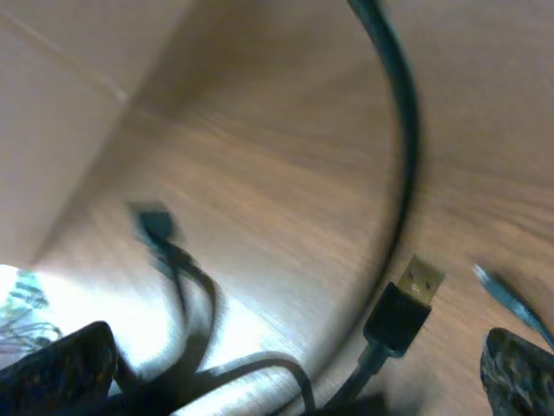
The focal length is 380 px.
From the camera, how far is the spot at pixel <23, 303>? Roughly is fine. 221 cm
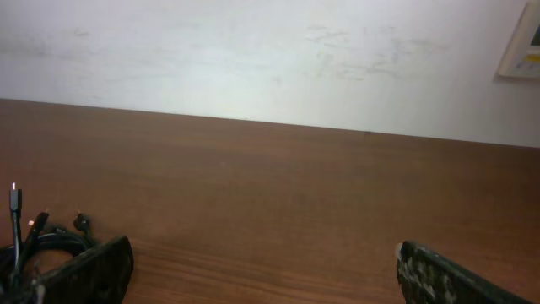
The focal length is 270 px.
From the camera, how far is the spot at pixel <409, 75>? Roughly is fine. 54 cm
